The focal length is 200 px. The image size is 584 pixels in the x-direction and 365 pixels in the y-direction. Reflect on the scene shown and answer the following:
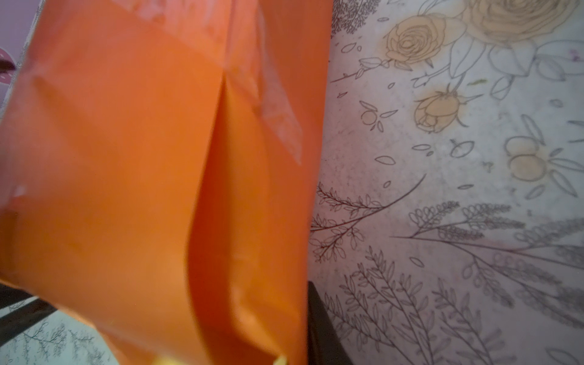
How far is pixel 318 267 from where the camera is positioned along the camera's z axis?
0.348ft

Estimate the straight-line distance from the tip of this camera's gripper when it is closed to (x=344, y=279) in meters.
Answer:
0.03

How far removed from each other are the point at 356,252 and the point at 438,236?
3.5cm

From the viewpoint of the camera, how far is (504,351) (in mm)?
75

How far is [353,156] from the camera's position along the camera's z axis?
4.31 inches

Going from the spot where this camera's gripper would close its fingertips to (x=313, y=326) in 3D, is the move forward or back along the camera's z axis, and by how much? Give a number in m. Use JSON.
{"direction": "back", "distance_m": 0.025}

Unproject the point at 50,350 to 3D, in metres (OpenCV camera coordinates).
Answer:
(-0.218, 0.147, 0.188)

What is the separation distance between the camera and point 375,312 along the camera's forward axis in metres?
0.09

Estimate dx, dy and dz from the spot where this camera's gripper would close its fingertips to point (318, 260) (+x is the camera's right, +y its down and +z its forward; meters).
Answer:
(0.015, -0.011, 0.011)

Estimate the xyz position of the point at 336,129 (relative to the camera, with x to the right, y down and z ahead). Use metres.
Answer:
(0.027, -0.026, 0.116)

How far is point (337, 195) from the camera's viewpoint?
109 millimetres

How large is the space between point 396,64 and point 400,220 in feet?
0.25

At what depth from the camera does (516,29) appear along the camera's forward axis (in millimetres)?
91

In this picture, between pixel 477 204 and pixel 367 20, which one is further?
pixel 367 20

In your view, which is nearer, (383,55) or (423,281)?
(423,281)

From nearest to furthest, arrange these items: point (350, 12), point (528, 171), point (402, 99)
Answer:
point (528, 171), point (402, 99), point (350, 12)

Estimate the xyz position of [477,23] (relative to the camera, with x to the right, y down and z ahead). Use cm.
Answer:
(9.1, -7.0, 9.8)

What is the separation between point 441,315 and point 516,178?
2.37 inches

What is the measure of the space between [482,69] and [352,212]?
0.09 meters

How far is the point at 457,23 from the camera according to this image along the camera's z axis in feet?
0.33

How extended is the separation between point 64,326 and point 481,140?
334 millimetres

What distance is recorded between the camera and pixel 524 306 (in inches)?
2.95

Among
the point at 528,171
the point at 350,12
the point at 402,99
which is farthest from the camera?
the point at 350,12

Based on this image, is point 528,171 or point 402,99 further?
point 402,99

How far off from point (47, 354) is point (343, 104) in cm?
32.5

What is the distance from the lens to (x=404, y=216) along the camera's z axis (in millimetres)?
95
